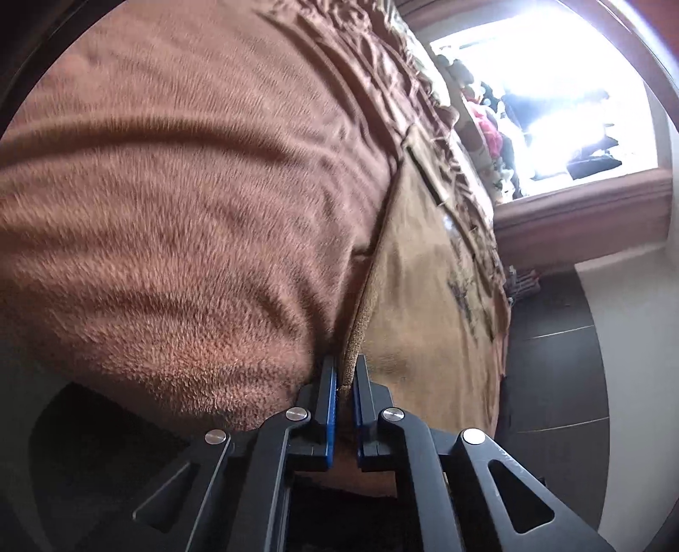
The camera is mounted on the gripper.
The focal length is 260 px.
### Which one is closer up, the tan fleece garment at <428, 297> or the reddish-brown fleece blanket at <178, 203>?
the reddish-brown fleece blanket

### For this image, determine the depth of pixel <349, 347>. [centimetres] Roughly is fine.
Roughly 12 centimetres.

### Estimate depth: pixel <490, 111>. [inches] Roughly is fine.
52 inches, roughly.

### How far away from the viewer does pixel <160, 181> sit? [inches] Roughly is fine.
Depth: 3 inches.

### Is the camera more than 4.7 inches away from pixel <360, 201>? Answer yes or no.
Yes.

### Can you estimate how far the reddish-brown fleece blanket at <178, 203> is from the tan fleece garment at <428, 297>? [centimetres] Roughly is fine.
Close to 24 centimetres.

